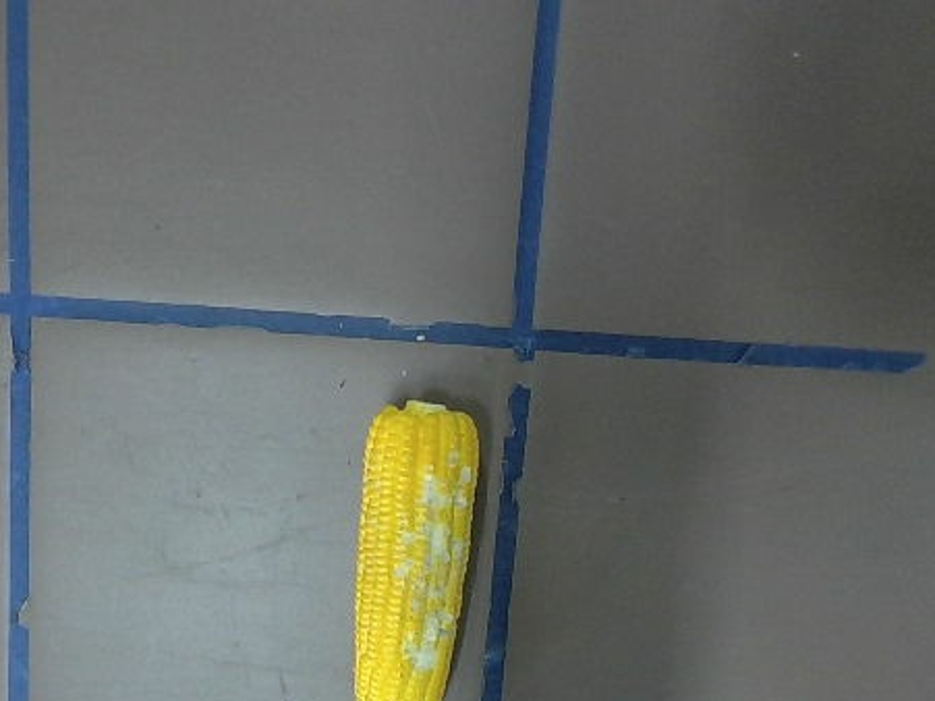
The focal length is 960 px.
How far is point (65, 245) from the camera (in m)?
0.456
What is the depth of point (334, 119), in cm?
44.0
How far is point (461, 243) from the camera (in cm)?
44.8
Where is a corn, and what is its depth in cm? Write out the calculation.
Position in the image: (417, 482)
Edge pixels: (357, 589), (460, 599)
Size in pixels = √((460 - 357)² + (599 - 589)²) = 103 px
Physical size ≈ 4.7 cm
Distance = focal length · physical size / size in pixels = 960 · 4.7 / 103 = 43.8 cm
